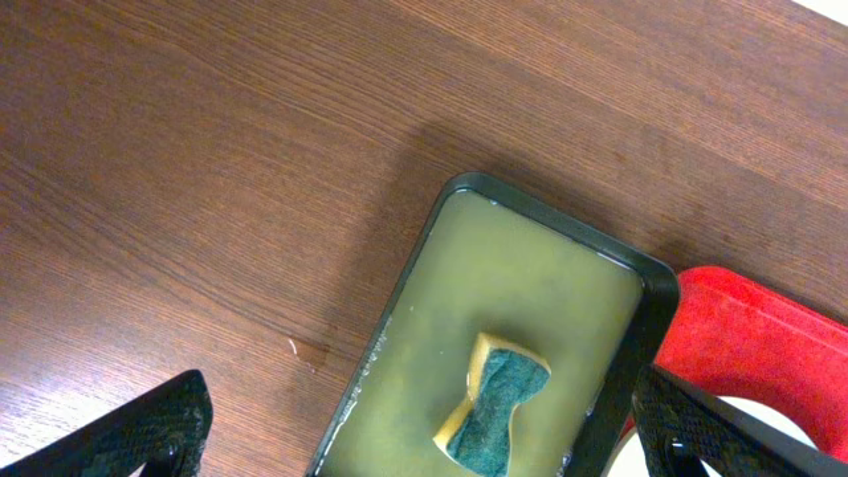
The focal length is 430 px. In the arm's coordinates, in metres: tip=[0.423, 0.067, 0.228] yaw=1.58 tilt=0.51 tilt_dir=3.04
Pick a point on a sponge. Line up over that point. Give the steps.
Sponge: pixel (508, 370)
Spot straight below the gripper: (405, 299)
Error right in the picture ≈ 0.073 m
Error up in the picture ≈ -0.048 m
Picture right, in the arm's axes = (cos(yaw), sin(yaw)) = (cos(1.58), sin(1.58)) = (-0.009, 1.000)
Picture up, in the arm's axes = (-sin(yaw), cos(yaw)) = (-1.000, -0.009)
Move = error right × picture right + error up × picture up = 0.073 × (-0.009, 1.000) + (-0.048) × (-1.000, -0.009) = (0.047, 0.073) m
Target = tip + move = (0.423, 0.067) + (0.047, 0.073) = (0.470, 0.140) m
Distance to move = √(0.047² + 0.073²) = 0.087 m
Lined up before moving (within 0.02 m)? 0.087 ≥ 0.02, so no
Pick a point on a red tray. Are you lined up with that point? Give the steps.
Red tray: pixel (751, 346)
Spot straight below the gripper: (405, 299)
Error right in the picture ≈ 0.281 m
Error up in the picture ≈ -0.037 m
Picture right, in the arm's axes = (cos(yaw), sin(yaw)) = (cos(1.58), sin(1.58)) = (-0.009, 1.000)
Picture up, in the arm's axes = (-sin(yaw), cos(yaw)) = (-1.000, -0.009)
Move = error right × picture right + error up × picture up = 0.281 × (-0.009, 1.000) + (-0.037) × (-1.000, -0.009) = (0.034, 0.281) m
Target = tip + move = (0.423, 0.067) + (0.034, 0.281) = (0.457, 0.348) m
Distance to move = √(0.034² + 0.281²) = 0.283 m
Lined up (within 0.02 m)? 0.283 ≥ 0.02, so no
